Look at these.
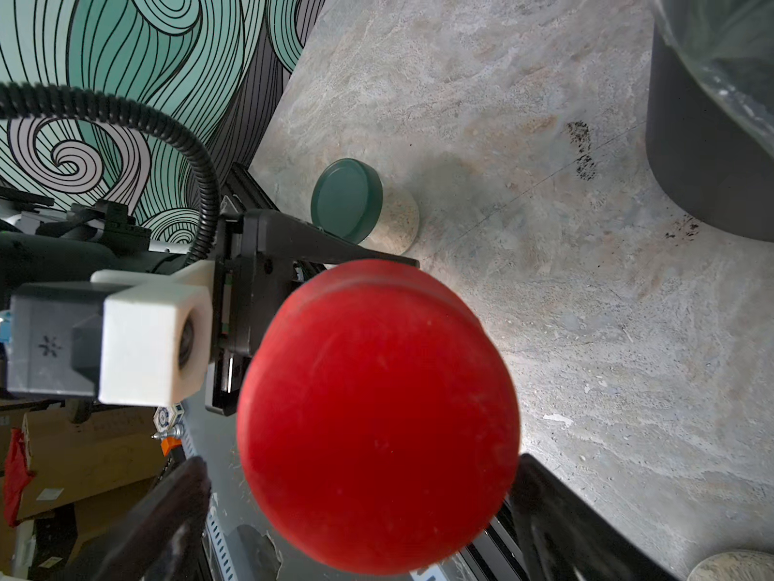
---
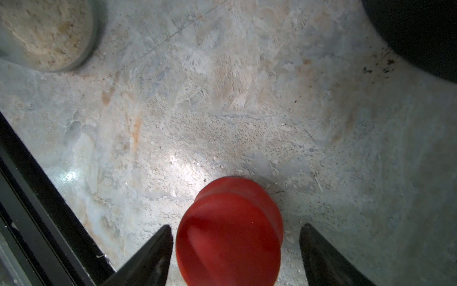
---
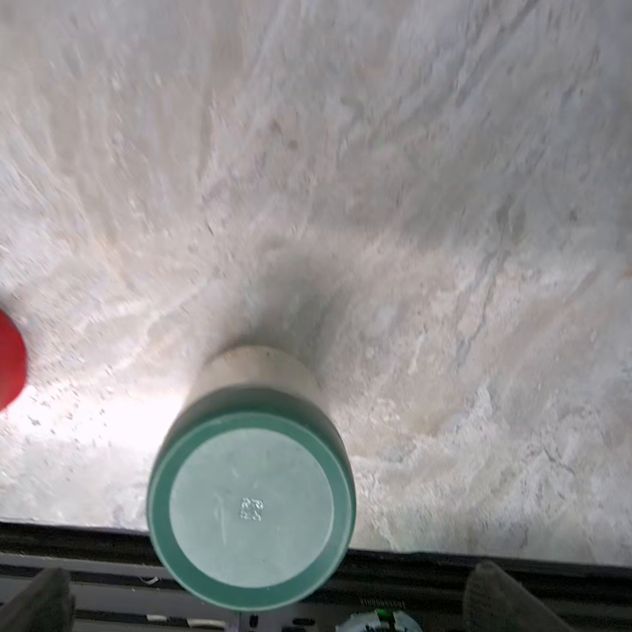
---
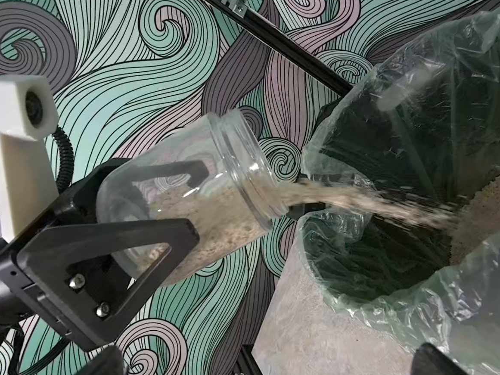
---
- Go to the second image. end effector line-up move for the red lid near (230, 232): left: 2 mm / up: 11 mm
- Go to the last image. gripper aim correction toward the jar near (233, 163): left: 16 mm / up: 31 mm
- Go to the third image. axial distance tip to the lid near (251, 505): 50 mm
